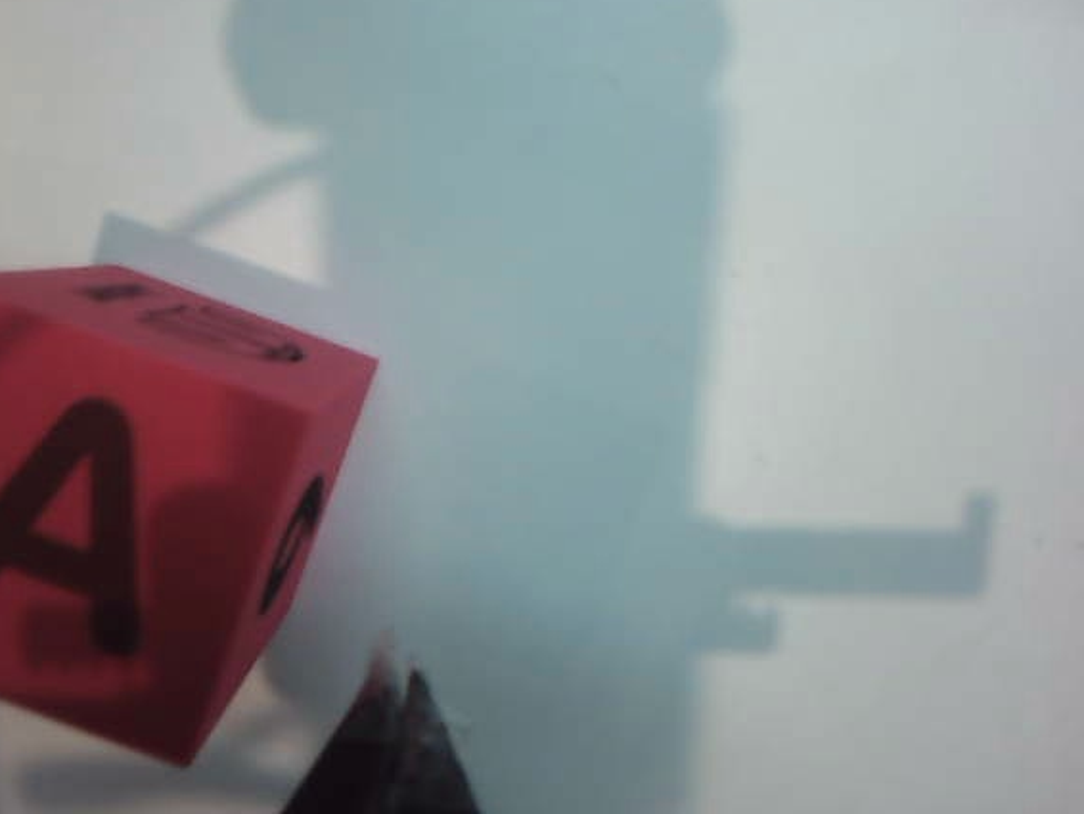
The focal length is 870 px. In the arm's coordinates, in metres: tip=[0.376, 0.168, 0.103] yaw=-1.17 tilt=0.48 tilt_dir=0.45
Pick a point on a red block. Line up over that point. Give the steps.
Red block: pixel (115, 454)
Spot straight below the gripper: (450, 523)
Offset right in the picture ≈ -0.039 m
Offset up in the picture ≈ 0.022 m
Picture right, in the arm's axes = (cos(yaw), sin(yaw)) = (cos(-1.17), sin(-1.17)) = (0.390, -0.921)
Picture up, in the arm's axes = (-sin(yaw), cos(yaw)) = (0.921, 0.390)
Move = offset right * picture right + offset up * picture up = -0.039 * (0.390, -0.921) + 0.022 * (0.921, 0.390) = (0.005, 0.044) m
New position = tip + move = (0.376, 0.168) + (0.005, 0.044) = (0.381, 0.212) m
Distance to move = sqrt(0.005^2 + 0.044^2) = 0.044 m
Lined up before moving (within 0.02 m)? 0.044 >= 0.02, so no
